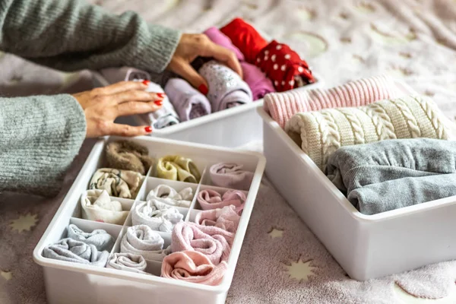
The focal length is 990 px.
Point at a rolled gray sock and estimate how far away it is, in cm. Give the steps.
Position in the image: (76, 252)
Endpoints: (45, 248), (108, 257)
Size in pixels = √((108 − 45)² + (257 − 248)²) = 64 px
Actual size ≈ 9.1 cm
Distance = focal length × actual size / size in pixels = 990 × 9.1 / 64 = 140.8 cm
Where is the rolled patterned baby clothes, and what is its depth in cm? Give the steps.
Position in the image: (365, 126)
Endpoints: (289, 135), (441, 114)
Size in pixels = √((441 − 289)² + (135 − 114)²) = 153 px
Actual size ≈ 24.2 cm
Distance = focal length × actual size / size in pixels = 990 × 24.2 / 153 = 156.6 cm
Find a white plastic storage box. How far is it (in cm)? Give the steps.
Position in the image: (216, 122)
Endpoints: (125, 122), (323, 83)
Size in pixels = √((323 − 125)² + (122 − 83)²) = 202 px
Actual size ≈ 34.9 cm
Distance = focal length × actual size / size in pixels = 990 × 34.9 / 202 = 171.0 cm
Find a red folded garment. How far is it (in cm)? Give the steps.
Position in the image: (283, 66)
Endpoints: (261, 50), (310, 83)
Size in pixels = √((310 − 261)² + (83 − 50)²) = 59 px
Actual size ≈ 10.6 cm
Distance = focal length × actual size / size in pixels = 990 × 10.6 / 59 = 177.9 cm
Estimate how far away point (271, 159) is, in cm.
165.9
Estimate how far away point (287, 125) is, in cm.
160.0
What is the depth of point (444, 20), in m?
2.10
